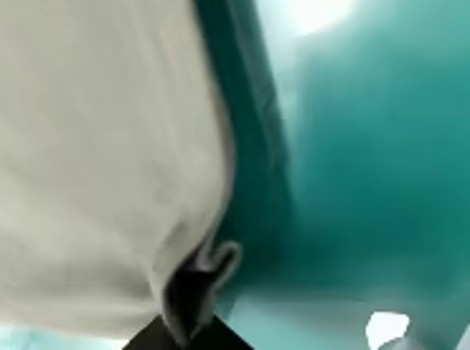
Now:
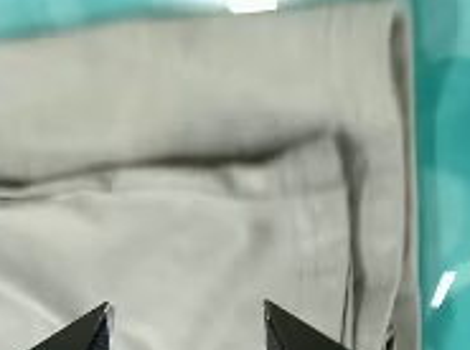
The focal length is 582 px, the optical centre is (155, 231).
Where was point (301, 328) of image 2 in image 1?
on the gripper
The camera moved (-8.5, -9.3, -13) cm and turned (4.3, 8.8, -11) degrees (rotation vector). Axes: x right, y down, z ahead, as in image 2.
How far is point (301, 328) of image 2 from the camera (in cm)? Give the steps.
Same point in image 1: it moves with the camera, so can't triangulate
Estimated depth ≈ 15.1 cm
